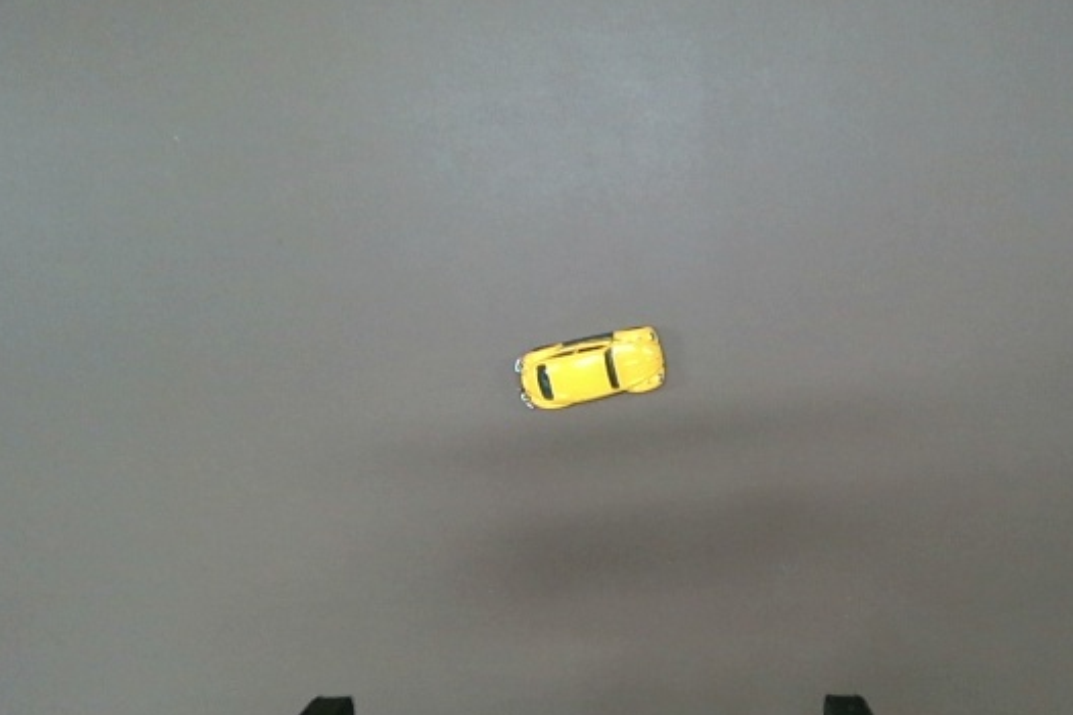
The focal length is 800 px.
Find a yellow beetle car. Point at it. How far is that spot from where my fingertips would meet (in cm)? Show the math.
Where the fingertips would meet: at (592, 708), depth ≈ 16.4 cm
Yellow beetle car: at (605, 364), depth ≈ 57.1 cm
Ahead = object depth - fingertip depth = 57.1 - 16.4 = 40.7 cm
Right of the fingertips ≈ -1.6 cm
Down from the fingertips ≈ -9.4 cm
Total distance = sqrt(ahead^2 + right^2 + down^2) = sqrt(40.7^2 + (-1.6)^2 + (-9.4)^2) = 41.8 cm
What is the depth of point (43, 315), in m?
0.594
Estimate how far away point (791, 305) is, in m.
0.592
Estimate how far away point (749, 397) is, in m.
0.607
